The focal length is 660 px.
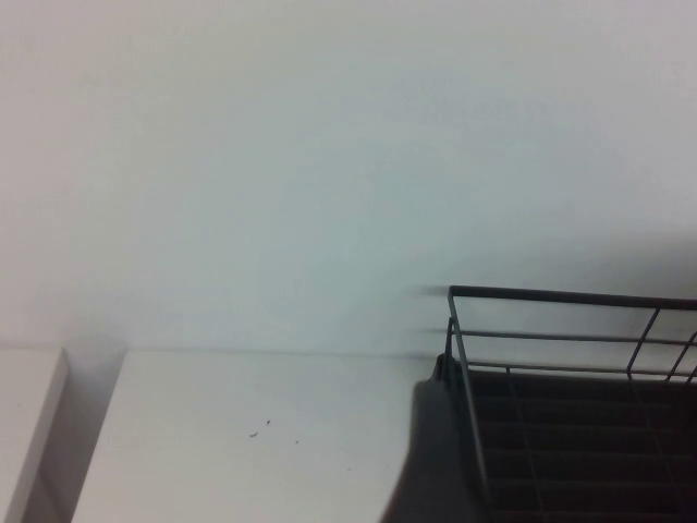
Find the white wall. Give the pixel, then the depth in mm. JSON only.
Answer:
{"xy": [273, 163], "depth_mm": 530}

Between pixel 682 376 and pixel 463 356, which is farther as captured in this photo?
pixel 682 376

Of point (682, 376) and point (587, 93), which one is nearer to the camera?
point (587, 93)

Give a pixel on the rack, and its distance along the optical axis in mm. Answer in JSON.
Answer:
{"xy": [566, 414], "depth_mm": 649}

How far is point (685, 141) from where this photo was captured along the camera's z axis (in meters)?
0.521

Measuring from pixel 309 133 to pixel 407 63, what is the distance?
91mm

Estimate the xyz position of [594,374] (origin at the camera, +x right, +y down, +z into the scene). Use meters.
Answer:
(0.260, 0.102, 0.693)

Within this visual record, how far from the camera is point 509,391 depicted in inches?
26.18

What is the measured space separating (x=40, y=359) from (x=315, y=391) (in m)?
0.274

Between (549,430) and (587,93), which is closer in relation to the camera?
(587,93)

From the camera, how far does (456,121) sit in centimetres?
50.6

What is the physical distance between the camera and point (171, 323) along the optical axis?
0.655 m

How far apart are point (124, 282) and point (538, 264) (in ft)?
1.255

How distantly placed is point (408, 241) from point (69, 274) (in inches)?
12.26

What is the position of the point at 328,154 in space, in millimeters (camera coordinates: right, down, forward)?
(-13, -97, 524)

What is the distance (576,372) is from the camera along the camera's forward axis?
27.34 inches

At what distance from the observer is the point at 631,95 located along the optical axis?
1.618 ft

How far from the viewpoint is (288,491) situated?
0.574 metres

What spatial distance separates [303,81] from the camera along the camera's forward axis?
1.583ft
